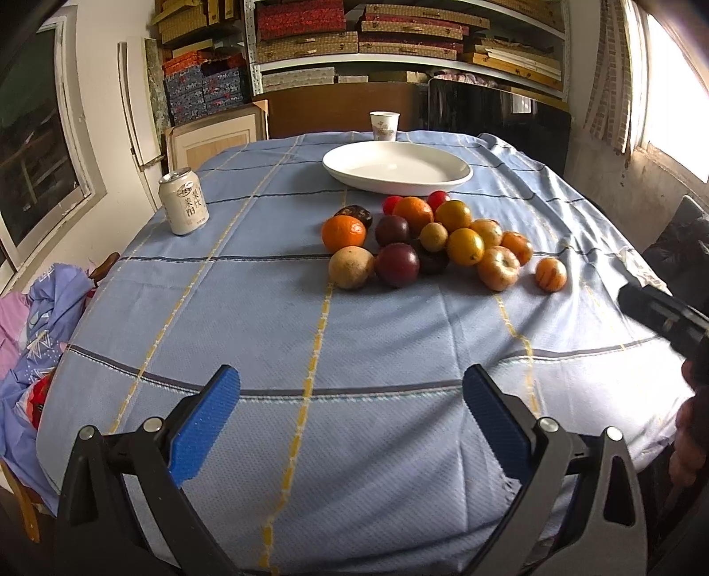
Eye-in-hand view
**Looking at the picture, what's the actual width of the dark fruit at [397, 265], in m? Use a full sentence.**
Width-wise, the dark fruit at [397, 265] comes in at 0.040 m.

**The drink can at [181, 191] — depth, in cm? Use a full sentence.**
From the viewpoint of this photo, the drink can at [181, 191] is 30.7 cm away.

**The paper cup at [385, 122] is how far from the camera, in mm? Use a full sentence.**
Along the camera's viewing axis, the paper cup at [385, 122] is 574 mm out.

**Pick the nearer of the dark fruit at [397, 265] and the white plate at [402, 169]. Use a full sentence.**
Measured from the camera, the closer of the dark fruit at [397, 265] and the white plate at [402, 169] is the dark fruit.

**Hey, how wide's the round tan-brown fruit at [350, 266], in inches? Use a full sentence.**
The round tan-brown fruit at [350, 266] measures 1.6 in across.

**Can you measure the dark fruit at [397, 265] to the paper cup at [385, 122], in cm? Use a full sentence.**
The 3D distance between the dark fruit at [397, 265] and the paper cup at [385, 122] comes to 52.1 cm.

